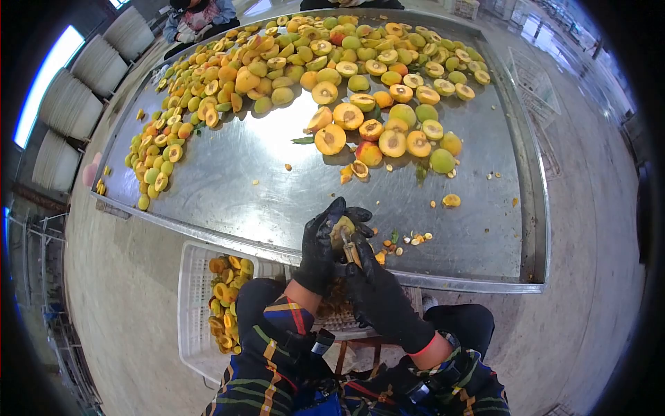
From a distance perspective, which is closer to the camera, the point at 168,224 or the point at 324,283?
the point at 324,283

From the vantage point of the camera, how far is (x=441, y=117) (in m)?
0.467

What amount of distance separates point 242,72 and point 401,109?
18.46 inches

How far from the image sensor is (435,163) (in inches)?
16.54

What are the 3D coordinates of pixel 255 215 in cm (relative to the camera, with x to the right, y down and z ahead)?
(-17.6, 0.1, 47.9)

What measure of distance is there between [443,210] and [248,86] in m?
0.620

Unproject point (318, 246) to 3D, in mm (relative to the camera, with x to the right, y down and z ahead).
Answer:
(-17, 43, 293)

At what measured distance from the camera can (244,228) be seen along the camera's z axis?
477 millimetres

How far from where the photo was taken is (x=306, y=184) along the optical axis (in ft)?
1.564

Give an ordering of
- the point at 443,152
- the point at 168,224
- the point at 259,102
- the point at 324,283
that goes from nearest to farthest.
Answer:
the point at 324,283, the point at 443,152, the point at 168,224, the point at 259,102

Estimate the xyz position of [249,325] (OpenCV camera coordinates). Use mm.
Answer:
(-135, 182, 302)

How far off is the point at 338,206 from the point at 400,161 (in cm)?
23.8

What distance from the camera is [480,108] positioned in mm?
458

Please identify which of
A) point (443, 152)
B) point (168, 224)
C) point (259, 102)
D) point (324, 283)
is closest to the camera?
point (324, 283)

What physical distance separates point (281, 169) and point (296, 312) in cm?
34.0

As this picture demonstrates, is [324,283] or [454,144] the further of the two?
[454,144]

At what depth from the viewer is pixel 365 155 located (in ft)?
1.468

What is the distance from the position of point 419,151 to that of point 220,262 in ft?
2.721

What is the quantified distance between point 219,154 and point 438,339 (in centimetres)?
66.9

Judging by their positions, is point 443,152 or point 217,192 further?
point 217,192

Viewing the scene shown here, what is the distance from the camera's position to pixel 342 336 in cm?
49.8

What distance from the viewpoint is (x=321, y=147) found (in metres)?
0.458

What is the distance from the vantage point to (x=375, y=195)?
0.445 metres
